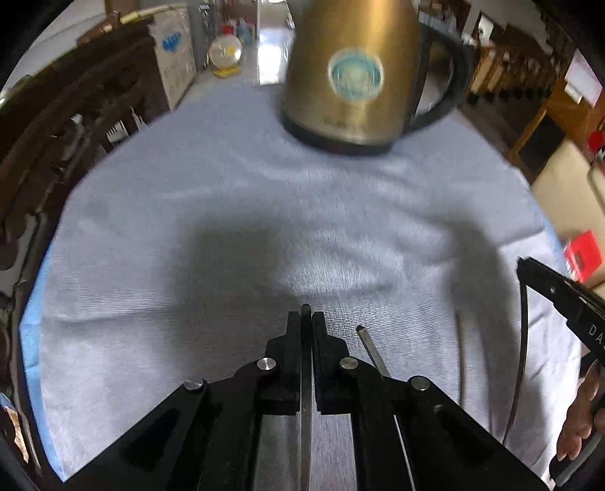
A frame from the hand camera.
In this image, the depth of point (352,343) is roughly 6.0 in.
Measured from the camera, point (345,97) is 5.7 in away.
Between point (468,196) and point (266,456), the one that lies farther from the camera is point (468,196).
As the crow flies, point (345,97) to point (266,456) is 10.7 in.
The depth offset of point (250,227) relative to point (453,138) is -4.5 in.
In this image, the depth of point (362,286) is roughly 6.7 in.
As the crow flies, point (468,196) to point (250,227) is 10.5 in.
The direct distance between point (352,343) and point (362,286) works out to 1.7 in.
